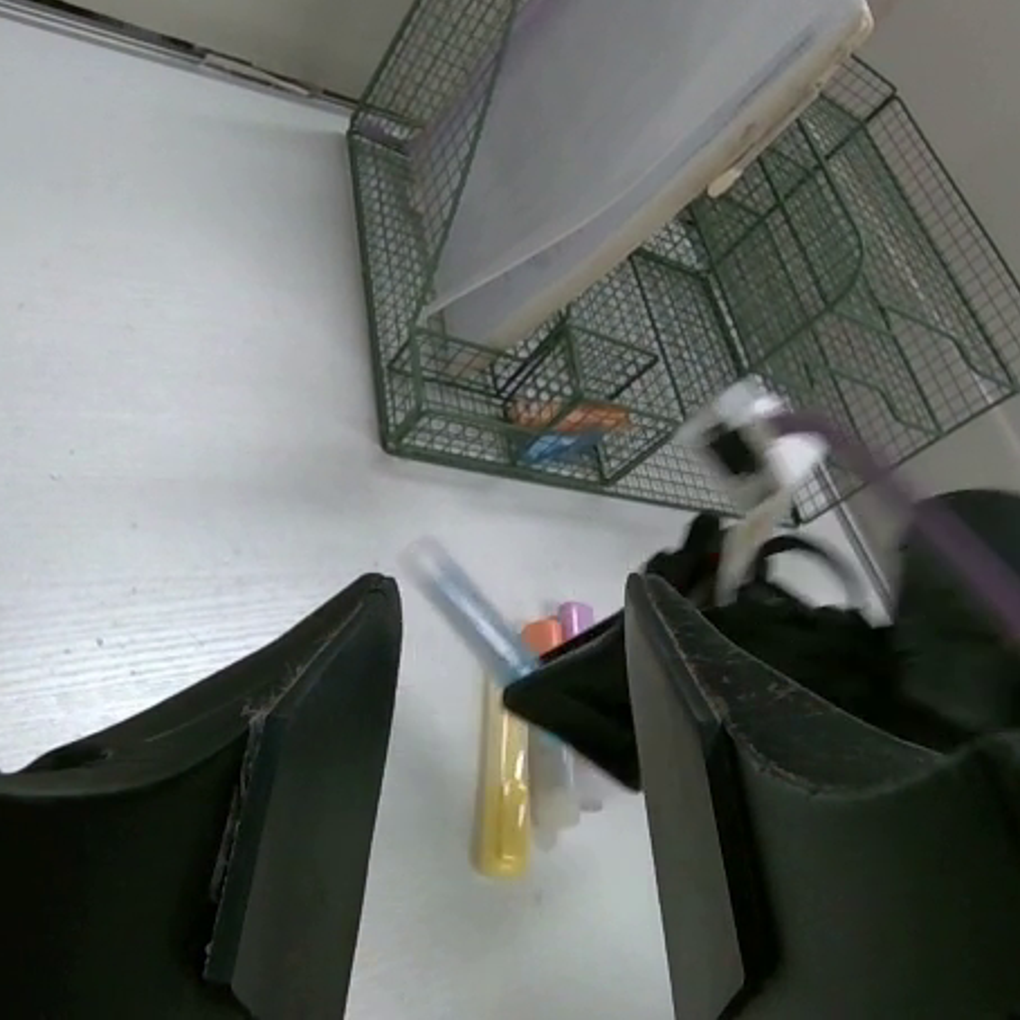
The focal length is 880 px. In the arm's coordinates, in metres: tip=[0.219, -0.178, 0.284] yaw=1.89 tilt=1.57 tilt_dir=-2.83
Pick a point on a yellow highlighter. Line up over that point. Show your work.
Yellow highlighter: pixel (502, 823)
Going straight down, the gripper lands at: (124, 925)
Gap right in the image ≈ 0.160 m
Gap up in the image ≈ 0.064 m
Image right, in the arm's axes = (cos(yaw), sin(yaw)) = (cos(1.89), sin(1.89)) = (-0.314, 0.949)
Image up, in the arm's axes = (-sin(yaw), cos(yaw)) = (-0.949, -0.314)
Move = gap right × image right + gap up × image up = 0.160 × (-0.314, 0.949) + 0.064 × (-0.949, -0.314) = (-0.111, 0.132) m
New position = tip + move = (0.219, -0.178) + (-0.111, 0.132) = (0.108, -0.046) m
Distance to move = √((-0.111)² + 0.132²) = 0.172 m
Already lined up (within 0.02 m)? 0.172 ≥ 0.02, so no
